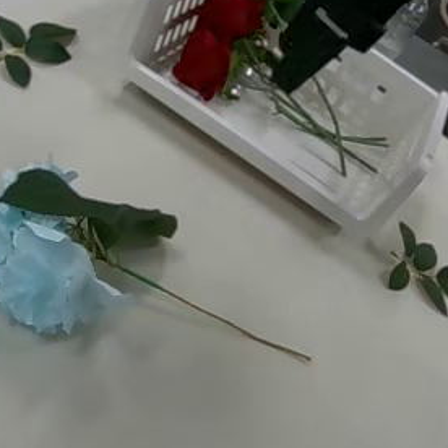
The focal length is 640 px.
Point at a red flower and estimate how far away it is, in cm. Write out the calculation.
Location: (202, 62)
Edge pixels: (183, 47), (227, 78)
Size in the image = √((227 − 183)² + (78 − 47)²) = 54 px
Real size ≈ 6.4 cm
Depth = focal length × real size / size in the image = 640 × 6.4 / 54 = 75.9 cm
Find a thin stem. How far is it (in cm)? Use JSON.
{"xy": [129, 271], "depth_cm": 55.2}
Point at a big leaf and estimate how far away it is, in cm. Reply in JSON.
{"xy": [44, 192], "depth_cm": 46.7}
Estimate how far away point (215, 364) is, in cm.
53.7
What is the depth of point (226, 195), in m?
0.694
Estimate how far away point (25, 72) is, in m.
0.674
